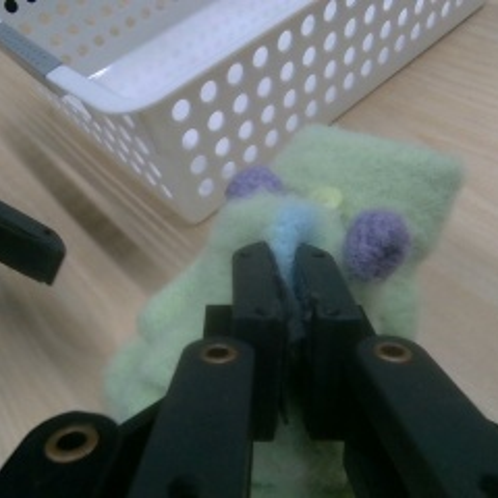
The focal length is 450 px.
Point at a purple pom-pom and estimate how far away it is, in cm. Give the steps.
Position in the image: (378, 235)
Edge pixels: (377, 210), (377, 279)
Apparent size = 279 - 210 = 69 px
True size ≈ 1.5 cm
Depth = focal length · true size / apparent size = 450 · 1.5 / 69 = 9.8 cm
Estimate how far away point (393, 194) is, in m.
0.11
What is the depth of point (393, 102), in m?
0.26
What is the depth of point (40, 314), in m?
0.23
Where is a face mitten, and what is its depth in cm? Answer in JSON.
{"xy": [351, 196], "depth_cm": 11.1}
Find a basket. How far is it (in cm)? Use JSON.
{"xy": [189, 79], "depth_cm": 17.3}
